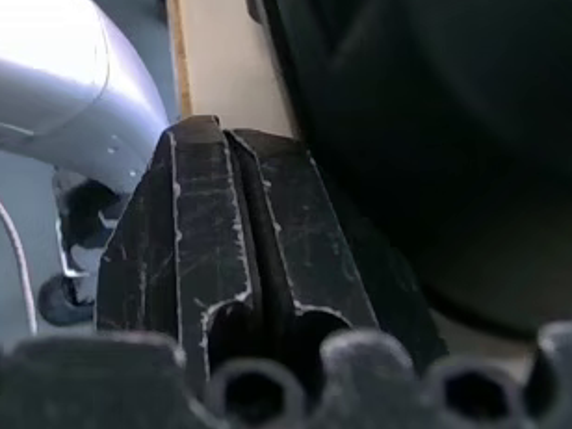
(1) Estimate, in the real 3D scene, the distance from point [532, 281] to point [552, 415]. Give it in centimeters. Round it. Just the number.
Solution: 5
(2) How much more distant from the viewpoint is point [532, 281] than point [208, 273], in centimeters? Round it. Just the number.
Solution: 3
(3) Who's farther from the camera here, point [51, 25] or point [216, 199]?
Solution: point [51, 25]
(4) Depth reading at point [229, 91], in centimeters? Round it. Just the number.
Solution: 12
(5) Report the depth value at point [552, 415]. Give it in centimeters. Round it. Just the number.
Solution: 5
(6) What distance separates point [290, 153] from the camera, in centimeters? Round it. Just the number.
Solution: 9
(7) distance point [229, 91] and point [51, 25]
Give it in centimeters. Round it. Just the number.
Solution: 27
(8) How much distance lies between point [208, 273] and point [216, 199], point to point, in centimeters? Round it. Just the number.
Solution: 1
